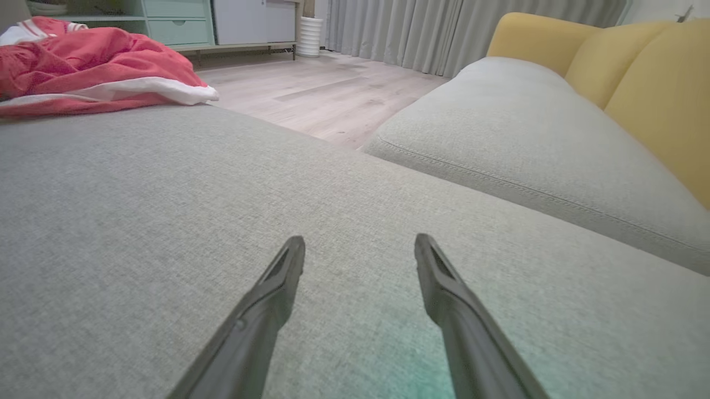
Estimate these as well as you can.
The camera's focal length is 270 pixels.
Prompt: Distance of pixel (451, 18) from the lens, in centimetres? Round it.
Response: 290 cm

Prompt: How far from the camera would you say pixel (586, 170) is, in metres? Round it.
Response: 0.38 m

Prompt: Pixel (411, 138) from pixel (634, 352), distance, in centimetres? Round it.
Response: 37 cm

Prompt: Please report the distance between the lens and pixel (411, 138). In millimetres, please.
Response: 433 mm

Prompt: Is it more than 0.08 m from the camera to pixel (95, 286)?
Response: Yep

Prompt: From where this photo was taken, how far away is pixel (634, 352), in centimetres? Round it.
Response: 12 cm

